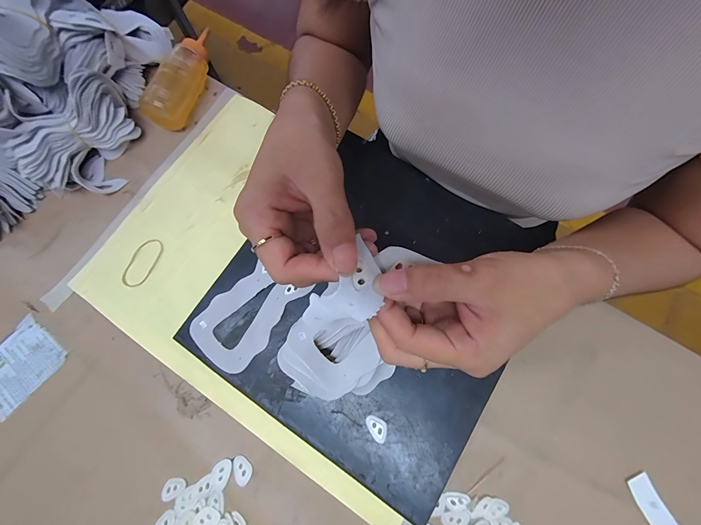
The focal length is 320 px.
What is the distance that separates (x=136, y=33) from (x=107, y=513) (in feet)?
1.826

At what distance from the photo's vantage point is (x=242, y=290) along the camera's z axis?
0.341 metres

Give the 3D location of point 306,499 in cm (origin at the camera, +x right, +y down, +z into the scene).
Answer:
(-4.3, 22.9, 30.9)

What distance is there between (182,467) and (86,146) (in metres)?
0.380

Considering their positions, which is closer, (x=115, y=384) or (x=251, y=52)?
(x=115, y=384)

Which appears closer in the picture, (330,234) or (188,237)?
(330,234)

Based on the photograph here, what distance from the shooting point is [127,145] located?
0.409 meters

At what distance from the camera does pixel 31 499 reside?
322 mm

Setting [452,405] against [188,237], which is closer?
[452,405]

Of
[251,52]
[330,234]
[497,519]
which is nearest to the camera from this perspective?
[330,234]

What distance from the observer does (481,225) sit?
353mm

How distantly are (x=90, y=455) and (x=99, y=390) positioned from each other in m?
0.063

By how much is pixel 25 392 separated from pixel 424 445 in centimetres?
42.1

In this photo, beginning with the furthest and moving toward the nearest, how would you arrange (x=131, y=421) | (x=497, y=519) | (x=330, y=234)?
(x=131, y=421) > (x=497, y=519) > (x=330, y=234)

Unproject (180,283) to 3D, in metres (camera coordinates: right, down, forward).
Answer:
(-0.199, 0.025, 0.373)

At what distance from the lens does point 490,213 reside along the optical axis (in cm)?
35.7

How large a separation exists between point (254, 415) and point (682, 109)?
1.274 feet

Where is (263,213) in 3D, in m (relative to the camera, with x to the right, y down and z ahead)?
(-0.047, -0.026, 0.171)

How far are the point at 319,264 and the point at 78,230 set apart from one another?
0.380m

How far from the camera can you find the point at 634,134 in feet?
0.633

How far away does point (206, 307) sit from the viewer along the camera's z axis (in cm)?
33.9

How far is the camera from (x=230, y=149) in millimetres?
412

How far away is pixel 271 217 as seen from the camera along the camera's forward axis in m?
0.172
